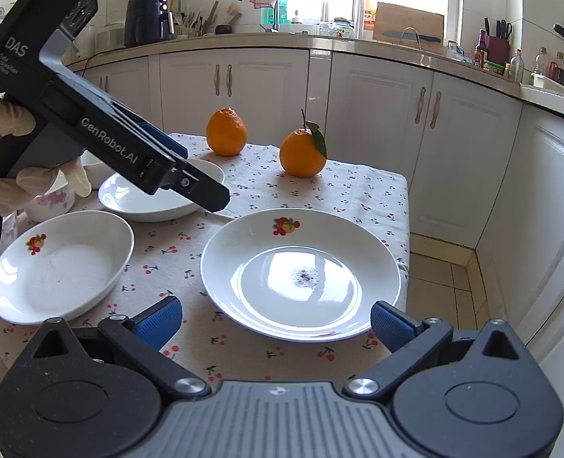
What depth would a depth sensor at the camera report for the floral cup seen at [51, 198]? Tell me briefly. 0.311 m or so.
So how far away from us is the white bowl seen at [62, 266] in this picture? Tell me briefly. Maybe 0.263 m.
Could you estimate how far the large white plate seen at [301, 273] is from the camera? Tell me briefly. Roughly 0.289 m.
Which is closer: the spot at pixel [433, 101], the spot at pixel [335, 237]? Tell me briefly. Closer: the spot at pixel [335, 237]
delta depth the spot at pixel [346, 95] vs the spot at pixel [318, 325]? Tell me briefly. Looks like 0.785 m.
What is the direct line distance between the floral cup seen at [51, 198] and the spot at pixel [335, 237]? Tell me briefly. approx 0.380 m
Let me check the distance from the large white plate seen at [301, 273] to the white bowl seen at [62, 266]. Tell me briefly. About 0.268 m apart.
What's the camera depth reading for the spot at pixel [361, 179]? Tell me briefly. Roughly 0.505 m.
